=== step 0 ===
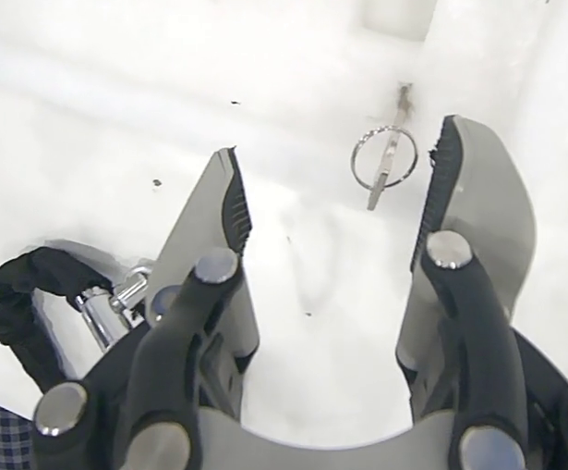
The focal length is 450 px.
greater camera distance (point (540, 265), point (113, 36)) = point (540, 265)
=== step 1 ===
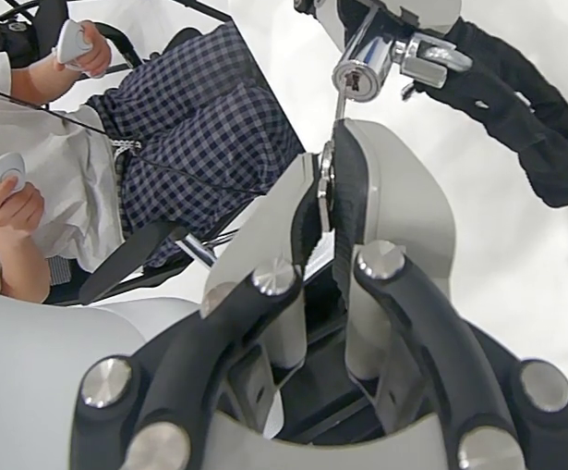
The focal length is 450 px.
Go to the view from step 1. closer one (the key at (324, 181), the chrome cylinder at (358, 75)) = key
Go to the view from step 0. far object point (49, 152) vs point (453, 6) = point (49, 152)
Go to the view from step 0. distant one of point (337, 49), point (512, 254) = point (337, 49)
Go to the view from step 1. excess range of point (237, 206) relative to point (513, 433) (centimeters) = 76.8
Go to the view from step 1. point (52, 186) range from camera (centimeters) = 80.7
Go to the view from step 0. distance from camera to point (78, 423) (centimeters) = 7.8
